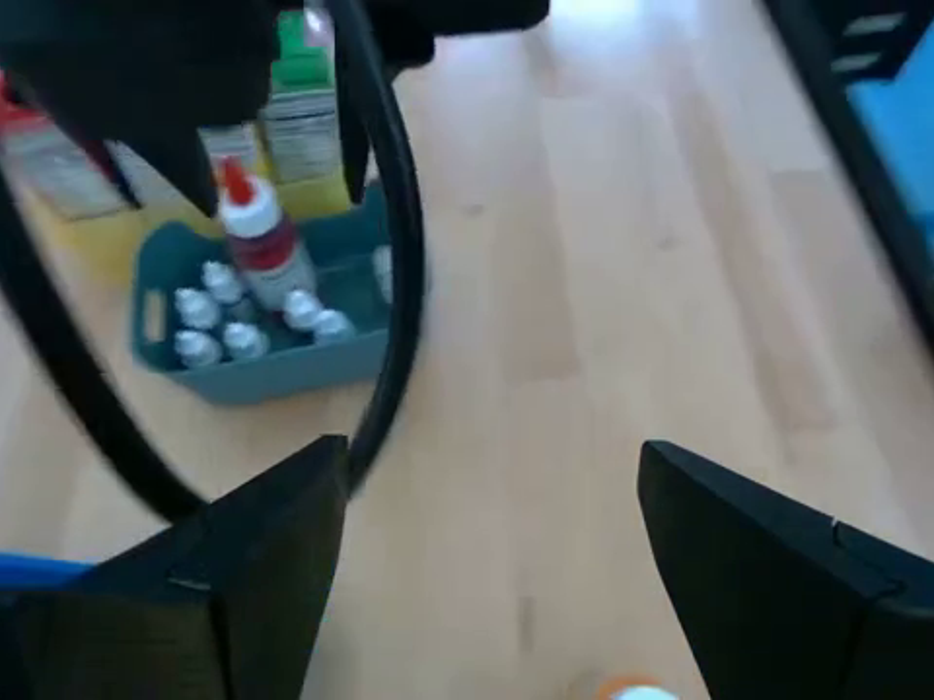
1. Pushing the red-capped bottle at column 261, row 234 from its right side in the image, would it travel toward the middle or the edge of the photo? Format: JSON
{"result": "the edge"}
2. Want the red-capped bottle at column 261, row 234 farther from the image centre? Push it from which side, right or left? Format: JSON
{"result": "right"}
